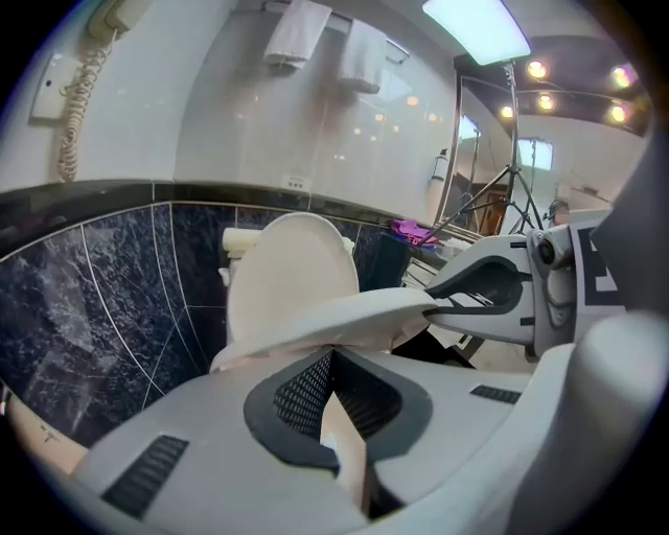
[request] Which one is closer up, the spot at pixel (269, 129) or the spot at pixel (331, 186)?
[reply] spot at pixel (269, 129)
[request] Point to the lid, then give the depth in millimetres.
[reply] (293, 273), 389 millimetres
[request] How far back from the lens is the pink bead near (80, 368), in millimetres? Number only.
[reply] can't see any pink bead
